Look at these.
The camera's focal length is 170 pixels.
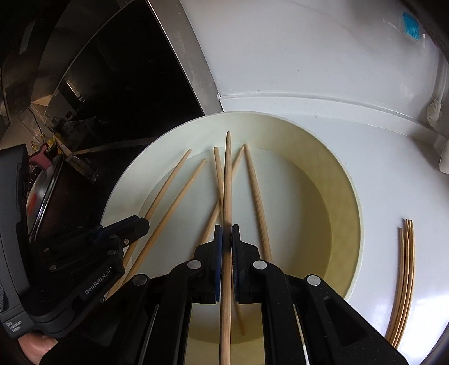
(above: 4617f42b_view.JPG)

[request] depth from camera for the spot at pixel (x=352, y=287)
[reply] 8.3 centimetres.
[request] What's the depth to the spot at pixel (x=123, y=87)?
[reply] 24.4 centimetres.
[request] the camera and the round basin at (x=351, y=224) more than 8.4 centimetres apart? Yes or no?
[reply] Yes.
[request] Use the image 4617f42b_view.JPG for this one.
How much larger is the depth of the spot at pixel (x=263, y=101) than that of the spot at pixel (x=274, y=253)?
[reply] 13.0 centimetres.
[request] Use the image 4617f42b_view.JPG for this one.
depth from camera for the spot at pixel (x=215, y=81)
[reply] 29.2 centimetres.
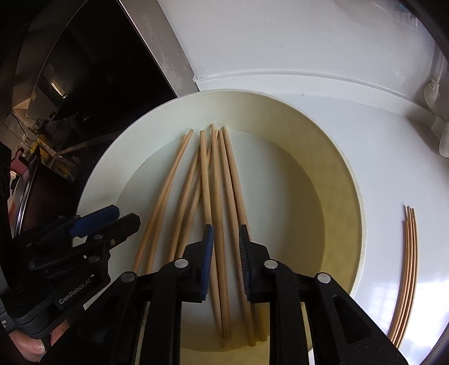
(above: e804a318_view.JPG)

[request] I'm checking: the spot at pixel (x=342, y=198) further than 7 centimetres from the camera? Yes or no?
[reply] Yes.
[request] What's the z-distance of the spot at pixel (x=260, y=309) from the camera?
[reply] 11.8 centimetres.
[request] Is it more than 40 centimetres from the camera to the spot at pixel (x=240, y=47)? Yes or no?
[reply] No.
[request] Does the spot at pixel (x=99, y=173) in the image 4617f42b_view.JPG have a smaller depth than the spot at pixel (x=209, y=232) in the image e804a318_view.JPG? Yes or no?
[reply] No.
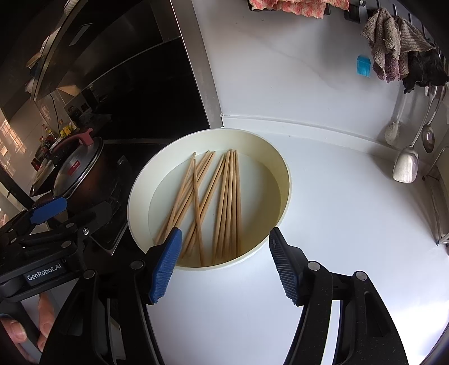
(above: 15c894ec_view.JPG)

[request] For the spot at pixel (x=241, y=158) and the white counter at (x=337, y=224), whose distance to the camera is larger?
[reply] The spot at pixel (x=241, y=158).
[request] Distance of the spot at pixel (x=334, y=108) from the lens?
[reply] 31.7 centimetres.
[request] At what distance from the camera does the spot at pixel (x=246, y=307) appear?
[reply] 22.0 centimetres.
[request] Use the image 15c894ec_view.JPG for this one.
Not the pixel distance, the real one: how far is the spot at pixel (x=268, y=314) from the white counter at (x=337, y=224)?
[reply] 19.7 centimetres.
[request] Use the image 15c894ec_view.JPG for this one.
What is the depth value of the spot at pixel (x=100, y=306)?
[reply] 4.9 centimetres.
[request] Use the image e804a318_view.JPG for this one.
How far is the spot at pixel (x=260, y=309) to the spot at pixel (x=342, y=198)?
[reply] 11.0 centimetres.
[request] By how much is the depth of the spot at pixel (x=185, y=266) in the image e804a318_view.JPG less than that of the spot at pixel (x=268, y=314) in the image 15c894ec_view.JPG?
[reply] 13.1 centimetres.
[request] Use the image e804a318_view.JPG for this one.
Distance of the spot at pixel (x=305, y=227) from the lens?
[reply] 14.1 centimetres.
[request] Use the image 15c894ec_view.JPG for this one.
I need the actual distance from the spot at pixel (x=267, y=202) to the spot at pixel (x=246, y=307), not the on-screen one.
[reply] 18.1 centimetres.
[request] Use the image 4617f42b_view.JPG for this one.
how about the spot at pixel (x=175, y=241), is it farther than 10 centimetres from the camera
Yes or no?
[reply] Yes.
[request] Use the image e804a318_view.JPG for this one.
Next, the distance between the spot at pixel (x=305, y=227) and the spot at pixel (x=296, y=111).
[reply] 10.2 centimetres.
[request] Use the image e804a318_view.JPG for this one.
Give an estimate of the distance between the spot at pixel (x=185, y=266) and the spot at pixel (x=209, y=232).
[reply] 3.9 centimetres.
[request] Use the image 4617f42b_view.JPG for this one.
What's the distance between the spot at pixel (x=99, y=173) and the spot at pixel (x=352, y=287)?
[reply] 43.8 centimetres.
